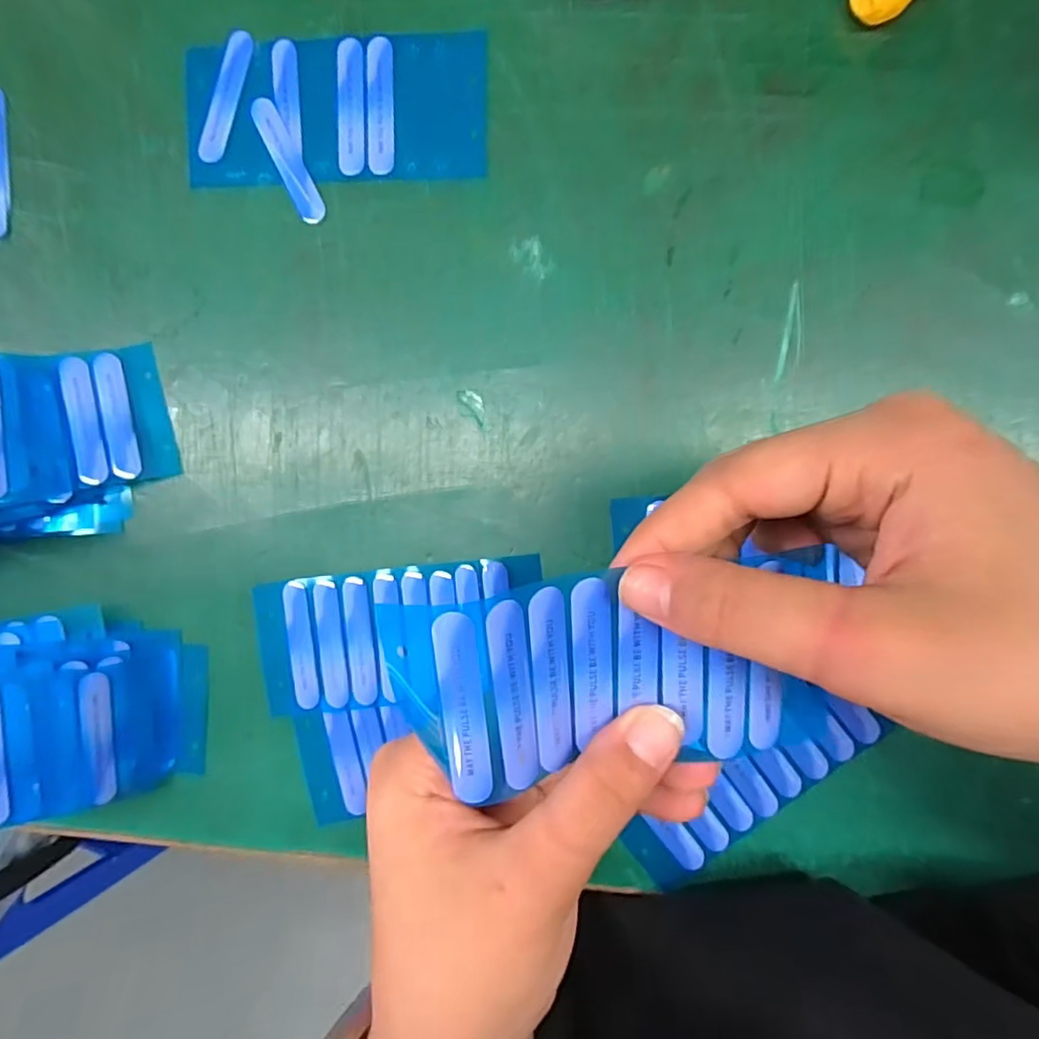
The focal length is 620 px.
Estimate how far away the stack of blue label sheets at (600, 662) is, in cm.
15.7
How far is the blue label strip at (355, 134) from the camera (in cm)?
24.2
